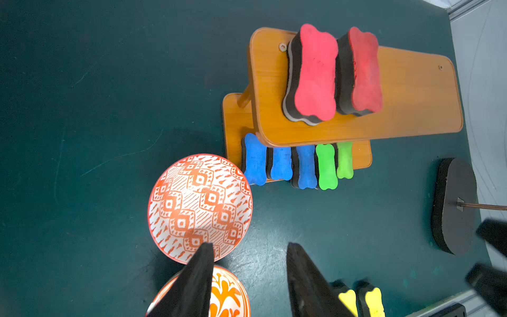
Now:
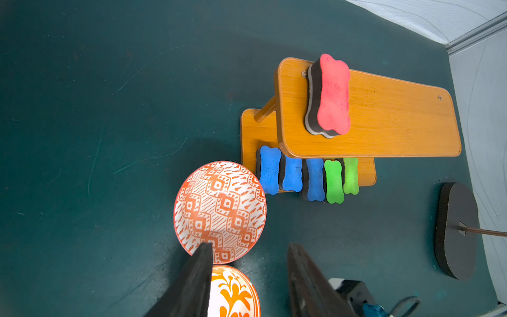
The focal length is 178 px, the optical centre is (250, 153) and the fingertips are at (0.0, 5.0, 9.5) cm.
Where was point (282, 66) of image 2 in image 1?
[254, 39]
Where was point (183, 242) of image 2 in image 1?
[162, 245]
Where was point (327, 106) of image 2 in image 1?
[308, 87]
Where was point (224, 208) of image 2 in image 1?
[209, 203]
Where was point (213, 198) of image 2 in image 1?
[196, 194]
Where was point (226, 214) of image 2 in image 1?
[211, 209]
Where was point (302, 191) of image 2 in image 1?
[292, 179]
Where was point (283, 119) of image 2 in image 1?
[259, 103]
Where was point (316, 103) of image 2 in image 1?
[295, 84]
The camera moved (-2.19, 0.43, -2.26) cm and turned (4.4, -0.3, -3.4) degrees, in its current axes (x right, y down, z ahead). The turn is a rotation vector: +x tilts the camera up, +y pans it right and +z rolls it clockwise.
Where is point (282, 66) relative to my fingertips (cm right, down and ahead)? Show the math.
Match in image 1: (254, 39)
Lens distortion: small
With the camera's turn undone = (254, 39) rotated by (-4.4, 0.3, 3.4) degrees = (261, 58)
Shift in x = 261 - 282 = -21 px
Pixels from centre = 261 - 250 = 11 px
Depth = (focal length * move right - pixels from centre * move ahead) / shift = (178 * (-2.19) - 11 * (-2.26)) / (-21) = (-389.82 - (-24.86)) / (-21) = -364.96 / (-21) = 17.4 cm
Right of the camera ≈ 3.1 cm
Down from the camera ≈ -7.9 cm
From the fingertips = (right, down, depth) - fingertips = (3.1, -7.9, 17.4) - (0.0, 5.0, 9.5) = (3.1, -12.9, 7.9) cm
Would the fingertips close on that exact spot? no
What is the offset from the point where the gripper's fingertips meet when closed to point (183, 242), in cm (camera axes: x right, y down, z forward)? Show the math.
Match in image 1: (162, 245)
Lens distortion: small
With the camera's turn undone = (162, 245) rotated by (-4.4, 0.3, 3.4) degrees = (153, 257)
Shift in x = 153 - 183 = -30 px
Pixels from centre = 153 - 250 = -97 px
Depth = (focal length * move right - pixels from centre * move ahead) / shift = (178 * (-2.19) - (-97) * (-2.26)) / (-30) = (-389.82 - 219.22) / (-30) = -609.04 / (-30) = 20.3 cm
Right of the camera ≈ -7.6 cm
Down from the camera ≈ 9.6 cm
From the fingertips = (right, down, depth) - fingertips = (-7.6, 9.6, 20.3) - (0.0, 5.0, 9.5) = (-7.6, 4.6, 10.8) cm
Would the fingertips close on that exact spot? no
